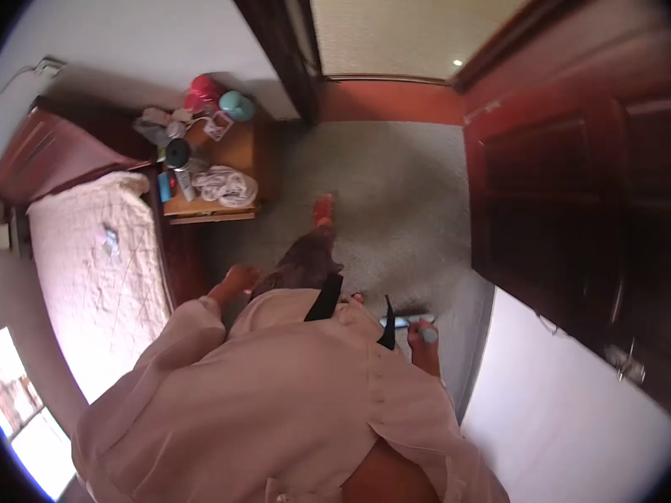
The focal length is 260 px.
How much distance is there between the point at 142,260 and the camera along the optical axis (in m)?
0.85

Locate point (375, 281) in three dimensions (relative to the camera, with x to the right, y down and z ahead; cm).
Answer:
(20.9, 15.6, 134.1)

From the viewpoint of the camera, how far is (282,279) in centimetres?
54.3

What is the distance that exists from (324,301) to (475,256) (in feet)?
3.79

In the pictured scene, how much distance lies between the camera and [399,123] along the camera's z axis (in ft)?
3.80

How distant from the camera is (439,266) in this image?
131.4cm

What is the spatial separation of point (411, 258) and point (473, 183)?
514mm

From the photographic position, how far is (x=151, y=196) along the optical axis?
80.2cm

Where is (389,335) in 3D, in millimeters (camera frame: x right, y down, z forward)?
(84, 132, 385)

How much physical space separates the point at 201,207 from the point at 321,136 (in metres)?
0.66

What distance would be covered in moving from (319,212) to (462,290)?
904 mm

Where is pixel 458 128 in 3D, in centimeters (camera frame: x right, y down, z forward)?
(64.3, -64.6, 113.8)

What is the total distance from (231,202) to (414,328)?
0.67 metres

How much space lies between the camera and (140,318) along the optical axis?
0.92 meters

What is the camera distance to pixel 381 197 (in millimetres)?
1252

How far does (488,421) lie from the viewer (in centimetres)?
117.9

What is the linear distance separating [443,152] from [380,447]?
132.4 cm

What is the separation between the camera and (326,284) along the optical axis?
0.44 metres
